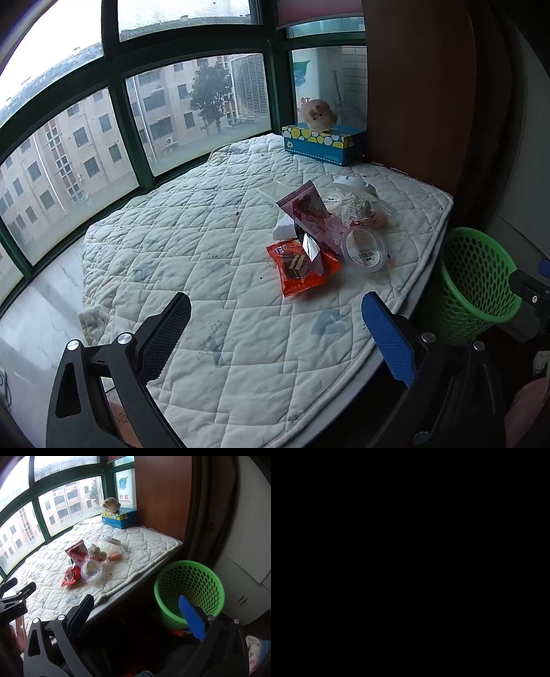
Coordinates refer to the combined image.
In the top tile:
Compute the norm of the vector from the pink pouch at (309, 214) to point (284, 60). Give it in centimeters. Roughly is fine.

80 cm.

depth of the pink pouch at (309, 214)
Give it in centimeters. Roughly is fine.

31 cm.

The red wrapper at (303, 272) to point (144, 261), how far in centimeters? Roughly is fine.

30 cm.

From the camera's point of view, how much farther is point (185, 159) than the red wrapper at (303, 272) in centimeters? Roughly is fine.

42 cm.

Find the distance between point (284, 60) and the camera. Give it in centimeters. Roughly is fine.

68 cm.

So how far away from us is point (335, 321) in this picture in centimeters? Roughly is fine.

24 cm.

What distance is point (144, 261) from the camera at in centimeters? Roughly is fine.

36 cm.

